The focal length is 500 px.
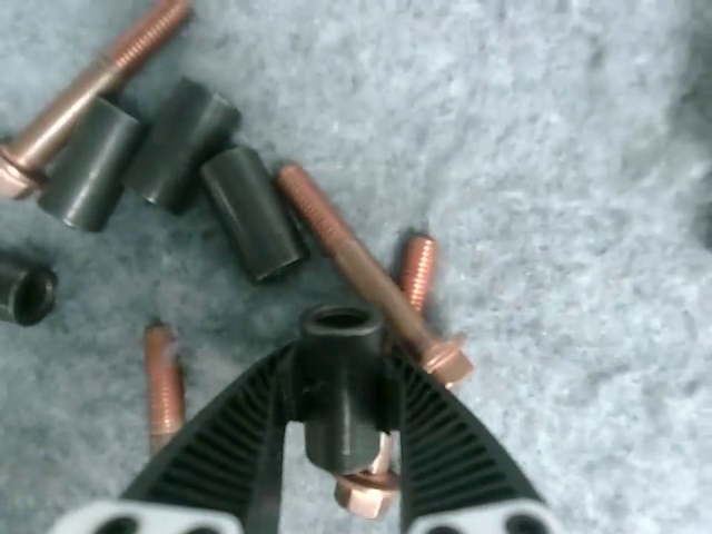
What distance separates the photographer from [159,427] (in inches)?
5.44

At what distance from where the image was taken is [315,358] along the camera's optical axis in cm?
11.0

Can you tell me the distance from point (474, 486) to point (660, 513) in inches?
3.40

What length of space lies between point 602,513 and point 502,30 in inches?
5.32

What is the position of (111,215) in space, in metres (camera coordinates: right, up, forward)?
(-0.075, 0.015, 0.147)

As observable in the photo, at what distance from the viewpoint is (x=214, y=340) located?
5.69 inches

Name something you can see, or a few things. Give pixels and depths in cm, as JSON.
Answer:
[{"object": "black sleeve", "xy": [339, 383], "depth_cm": 10.9}]

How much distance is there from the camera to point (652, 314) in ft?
0.449

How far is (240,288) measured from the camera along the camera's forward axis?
144 mm

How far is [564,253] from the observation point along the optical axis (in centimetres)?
13.8

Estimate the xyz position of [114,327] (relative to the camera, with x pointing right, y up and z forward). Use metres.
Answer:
(-0.074, -0.017, 0.147)

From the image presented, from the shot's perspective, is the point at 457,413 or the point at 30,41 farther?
the point at 30,41

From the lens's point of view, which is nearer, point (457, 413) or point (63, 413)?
point (457, 413)

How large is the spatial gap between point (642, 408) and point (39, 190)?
17.9 cm

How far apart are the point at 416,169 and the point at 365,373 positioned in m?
0.061

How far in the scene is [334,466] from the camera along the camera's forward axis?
4.44 inches

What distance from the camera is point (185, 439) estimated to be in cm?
8.9
